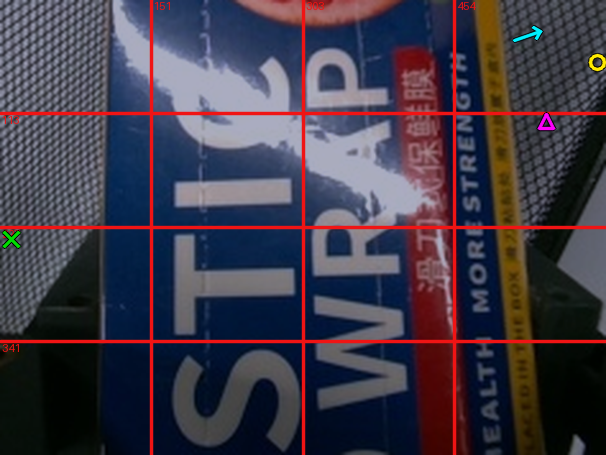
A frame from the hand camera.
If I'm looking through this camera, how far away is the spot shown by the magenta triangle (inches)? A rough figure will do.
Around 8 inches.
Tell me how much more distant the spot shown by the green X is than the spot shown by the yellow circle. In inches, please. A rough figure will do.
Close to 2 inches.
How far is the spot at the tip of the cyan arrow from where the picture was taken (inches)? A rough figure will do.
Around 8 inches.
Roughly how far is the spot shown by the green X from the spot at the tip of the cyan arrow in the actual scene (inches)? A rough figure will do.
roughly 10 inches
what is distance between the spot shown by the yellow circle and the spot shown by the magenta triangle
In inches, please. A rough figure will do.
1 inch
